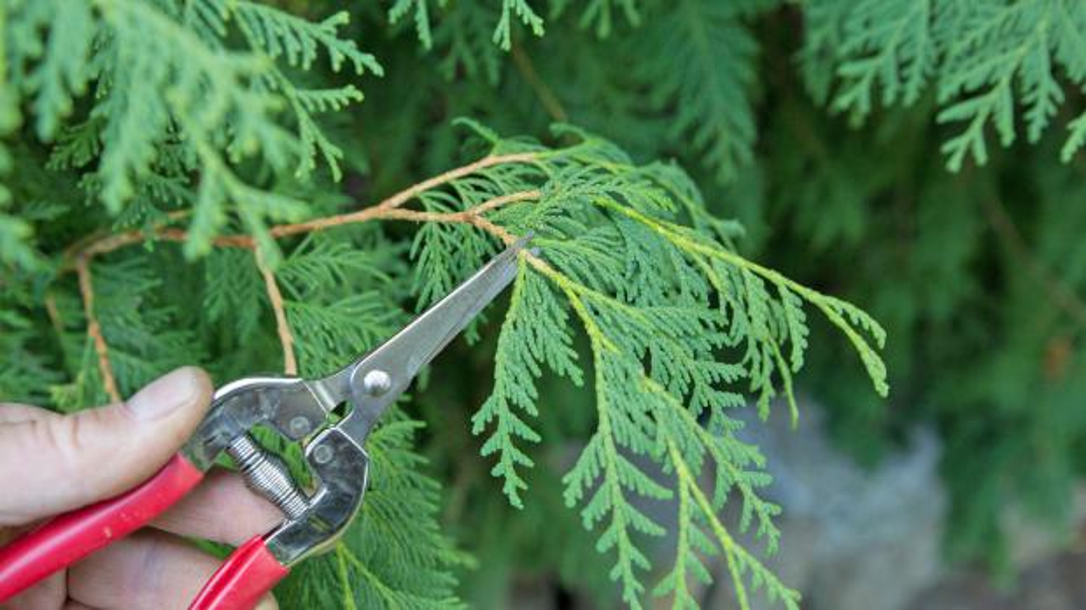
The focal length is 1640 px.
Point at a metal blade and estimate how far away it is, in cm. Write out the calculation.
Location: (416, 346)
Edge pixels: (338, 426), (529, 237)
Size in the image = √((529 - 338)² + (426 - 237)²) = 269 px
Real size ≈ 6.1 cm
Depth = focal length · real size / size in the image = 1640 · 6.1 / 269 = 37.2 cm
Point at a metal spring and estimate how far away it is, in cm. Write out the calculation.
Location: (267, 475)
Edge pixels: (233, 440), (302, 512)
Size in the image = √((302 - 233)² + (512 - 440)²) = 100 px
Real size ≈ 2.3 cm
Depth = focal length · real size / size in the image = 1640 · 2.3 / 100 = 37.7 cm
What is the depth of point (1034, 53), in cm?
43.2
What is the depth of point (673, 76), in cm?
52.1
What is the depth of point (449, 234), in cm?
40.2
